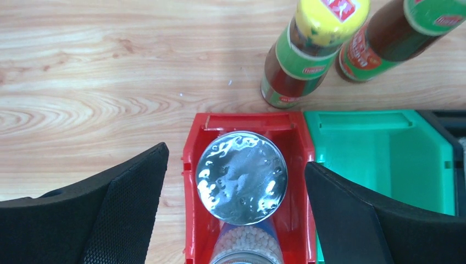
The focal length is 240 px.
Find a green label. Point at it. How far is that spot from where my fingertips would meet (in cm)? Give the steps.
Where the fingertips would meet: at (236, 164), depth: about 14.9 cm
Green label: at (305, 67), depth: about 15.3 cm
Ahead = object depth - fingertip depth = 15.3 - 14.9 = 0.4 cm
Right of the fingertips: about 4.5 cm
Down from the fingertips: about -6.2 cm
Total distance = sqrt(ahead^2 + right^2 + down^2) = sqrt(0.4^2 + 4.5^2 + (-6.2)^2) = 7.7 cm
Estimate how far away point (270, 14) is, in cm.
30.1
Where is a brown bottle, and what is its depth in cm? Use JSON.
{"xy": [410, 23], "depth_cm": 16.8}
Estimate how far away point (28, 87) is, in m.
0.314
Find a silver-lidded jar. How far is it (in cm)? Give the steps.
Pixel: (242, 171)
Opposite edges: (241, 131), (241, 225)
Apparent size = 225 - 131 = 94 px
Physical size: about 5.7 cm
Distance from the camera = focal length * physical size / apparent size = 240 * 5.7 / 94 = 14.6 cm
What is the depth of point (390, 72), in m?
0.291
